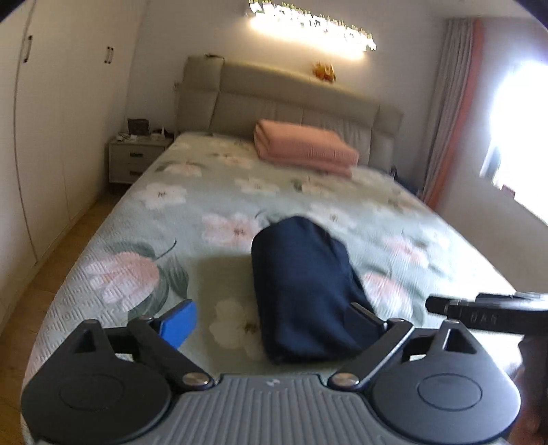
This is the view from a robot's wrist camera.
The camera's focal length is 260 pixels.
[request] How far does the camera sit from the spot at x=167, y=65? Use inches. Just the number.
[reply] 59.8
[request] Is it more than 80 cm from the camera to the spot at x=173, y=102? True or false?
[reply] True
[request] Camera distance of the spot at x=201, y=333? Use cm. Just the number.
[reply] 39.5
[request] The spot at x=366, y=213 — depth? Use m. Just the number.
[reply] 1.077
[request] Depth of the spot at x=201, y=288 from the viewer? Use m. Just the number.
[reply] 0.482
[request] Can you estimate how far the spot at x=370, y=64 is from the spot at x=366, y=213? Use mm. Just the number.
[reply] 1629
